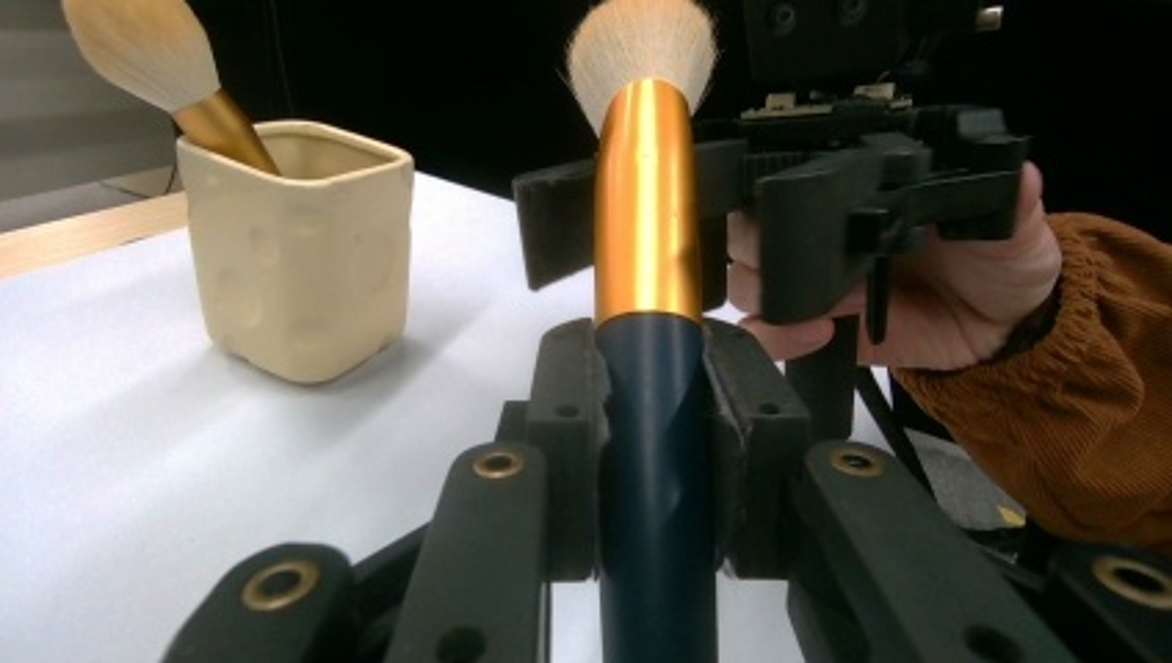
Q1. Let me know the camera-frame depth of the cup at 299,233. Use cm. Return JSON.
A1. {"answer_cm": 25.4}

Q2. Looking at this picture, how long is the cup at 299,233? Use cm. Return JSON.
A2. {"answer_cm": 13.6}

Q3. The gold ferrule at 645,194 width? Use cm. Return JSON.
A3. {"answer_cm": 1.6}

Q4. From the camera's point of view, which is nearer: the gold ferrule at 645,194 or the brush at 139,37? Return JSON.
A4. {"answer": "gold ferrule"}

